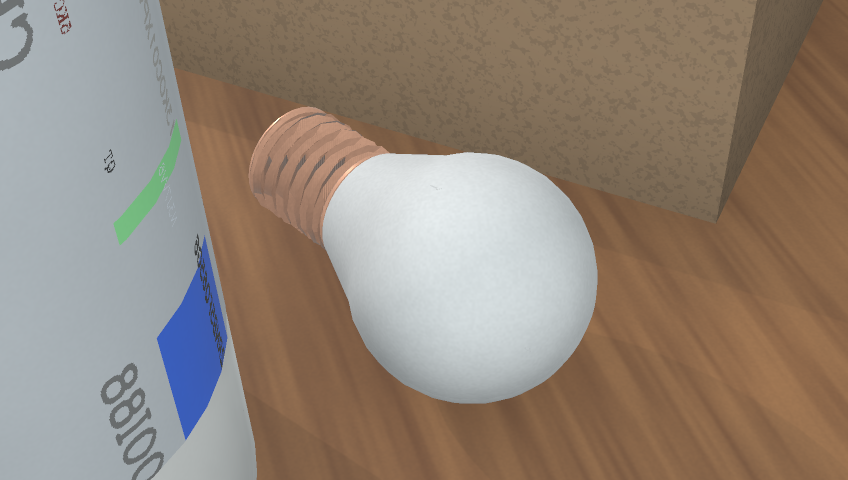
1. is the bulb near (437,255) nearer to camera compared to pixel (173,262)
True or false?
false
2. Which is farther away in this picture, pixel (299,4) or pixel (227,377)?
pixel (299,4)
3. Checking: how far is pixel (781,153) from my camera right now in cm?
~29.9 centimetres
4. Less than 11 centimetres between the lens and pixel (567,2)? True or false?
false
5. How far away does pixel (409,11) sit from the point where this was shot in cm?
~28.3 centimetres
